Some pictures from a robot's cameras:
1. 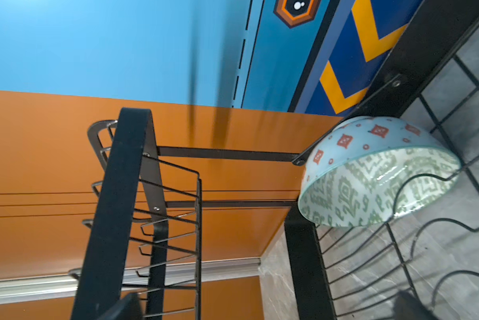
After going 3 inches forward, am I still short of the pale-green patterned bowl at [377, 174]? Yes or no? yes
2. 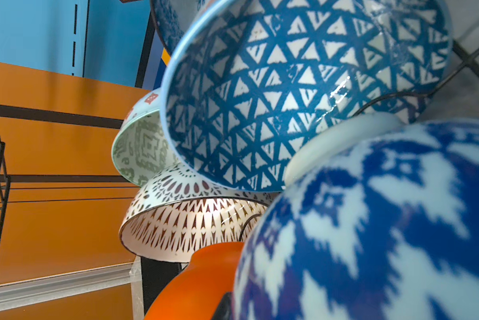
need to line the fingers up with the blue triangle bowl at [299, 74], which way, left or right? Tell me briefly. Looks like right.
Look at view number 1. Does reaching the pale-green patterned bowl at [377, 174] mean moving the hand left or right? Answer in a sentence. The answer is right.
